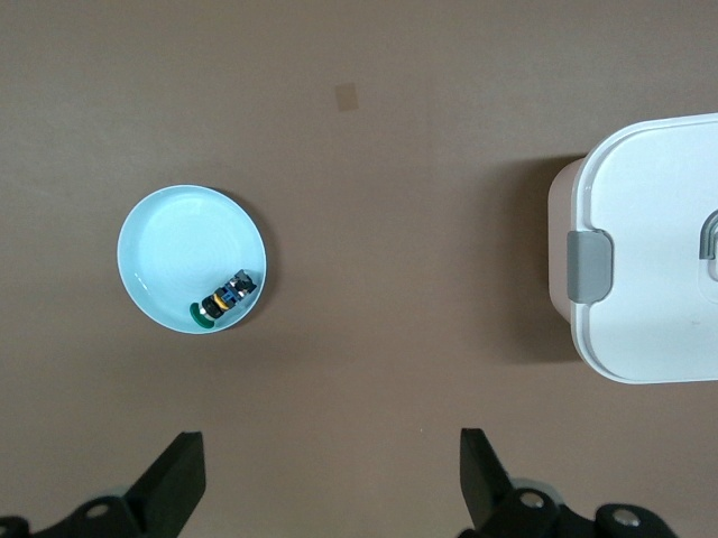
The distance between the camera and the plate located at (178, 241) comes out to 54.2 cm.
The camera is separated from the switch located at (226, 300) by 51.4 cm.
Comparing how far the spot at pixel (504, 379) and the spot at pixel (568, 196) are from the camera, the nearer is the spot at pixel (568, 196).
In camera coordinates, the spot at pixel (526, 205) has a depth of 52.1 cm.
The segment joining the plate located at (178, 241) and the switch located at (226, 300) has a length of 10.3 cm.
